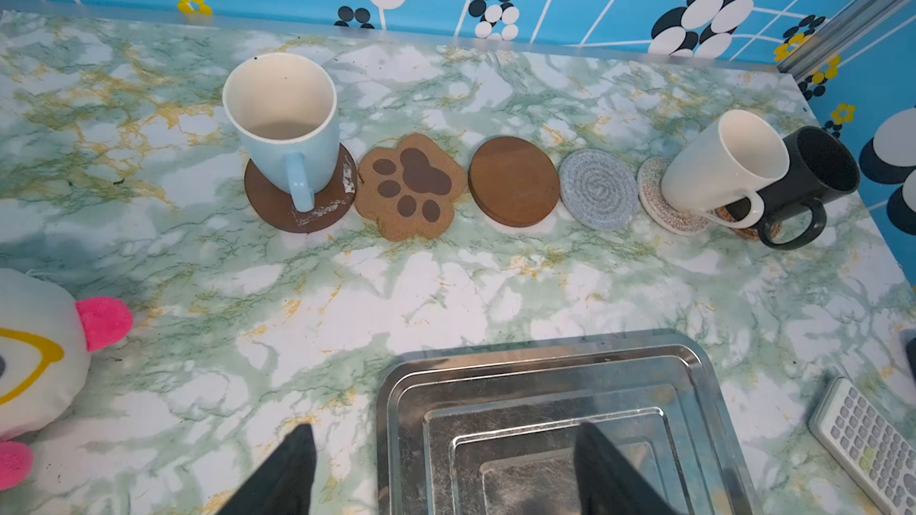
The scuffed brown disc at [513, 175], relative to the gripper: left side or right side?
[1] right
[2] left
1
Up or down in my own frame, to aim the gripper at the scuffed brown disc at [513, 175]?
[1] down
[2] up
1
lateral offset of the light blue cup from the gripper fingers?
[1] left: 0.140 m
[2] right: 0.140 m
1
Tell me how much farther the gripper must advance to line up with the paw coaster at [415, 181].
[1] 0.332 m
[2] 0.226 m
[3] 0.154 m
1
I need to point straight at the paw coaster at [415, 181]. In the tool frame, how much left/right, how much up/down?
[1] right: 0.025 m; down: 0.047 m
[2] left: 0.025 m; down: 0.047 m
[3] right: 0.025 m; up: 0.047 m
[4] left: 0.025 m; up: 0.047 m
2
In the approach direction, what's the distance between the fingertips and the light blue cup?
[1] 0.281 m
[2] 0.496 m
1
